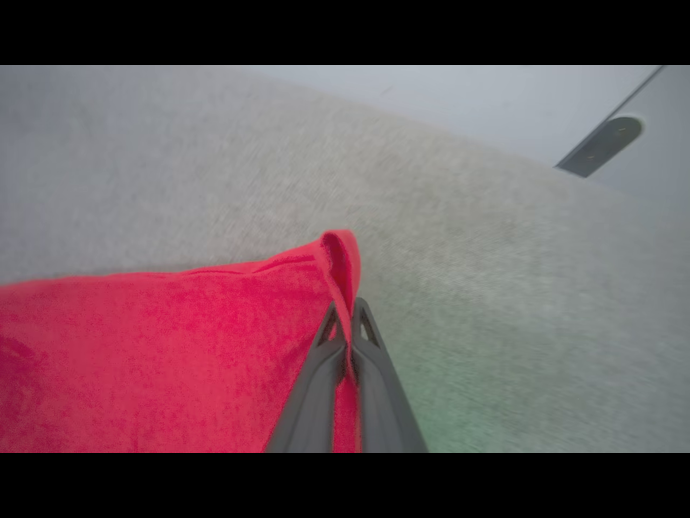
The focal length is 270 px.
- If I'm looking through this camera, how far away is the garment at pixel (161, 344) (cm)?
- 13.2 cm
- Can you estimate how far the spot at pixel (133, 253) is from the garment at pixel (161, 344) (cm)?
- 6.6 cm
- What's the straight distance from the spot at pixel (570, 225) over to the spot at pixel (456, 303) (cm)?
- 10.4 cm
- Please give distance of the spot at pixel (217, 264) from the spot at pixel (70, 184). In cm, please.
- 13.3 cm
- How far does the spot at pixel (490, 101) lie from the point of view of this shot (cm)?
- 28.6 cm
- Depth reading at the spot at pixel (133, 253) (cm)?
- 16.0 cm
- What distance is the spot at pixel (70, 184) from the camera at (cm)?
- 18.0 cm
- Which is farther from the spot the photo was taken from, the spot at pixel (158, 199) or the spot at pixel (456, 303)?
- The spot at pixel (158, 199)
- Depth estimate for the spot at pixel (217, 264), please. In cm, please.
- 15.6 cm
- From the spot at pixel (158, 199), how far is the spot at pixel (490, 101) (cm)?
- 33.3 cm
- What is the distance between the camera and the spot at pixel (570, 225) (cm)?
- 17.6 cm
